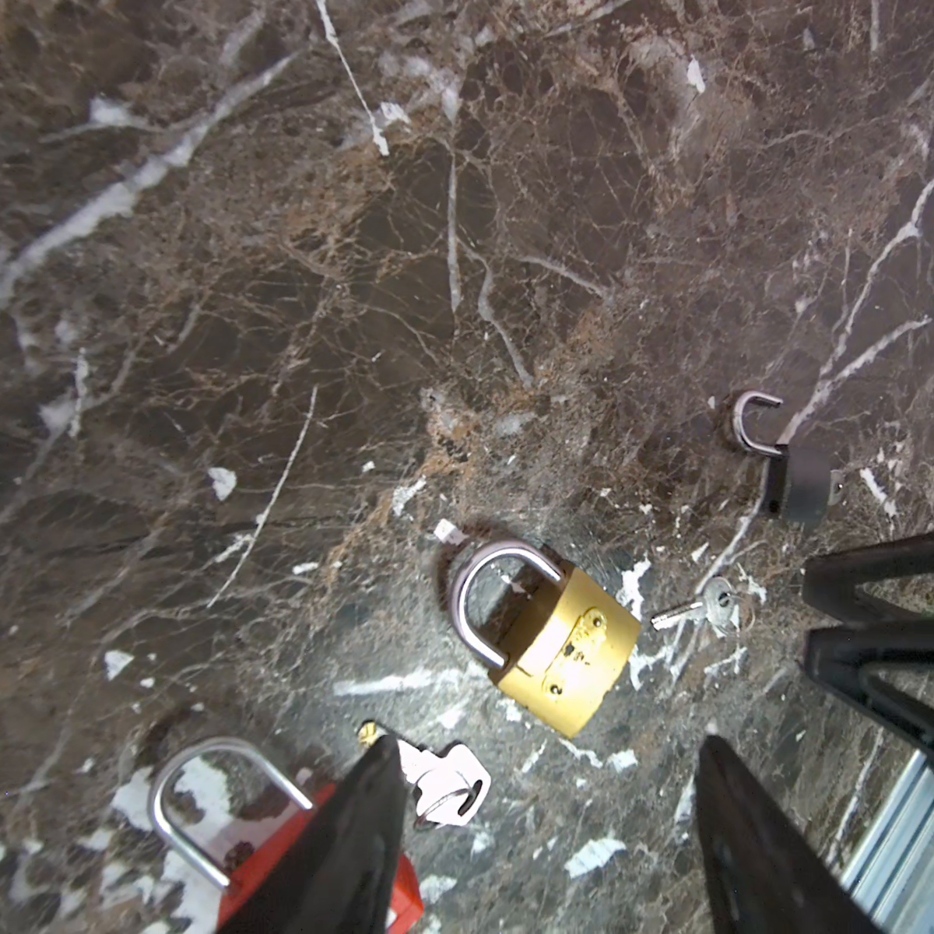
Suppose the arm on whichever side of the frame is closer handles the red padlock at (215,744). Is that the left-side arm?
yes
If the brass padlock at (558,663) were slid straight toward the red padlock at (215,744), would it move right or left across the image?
left
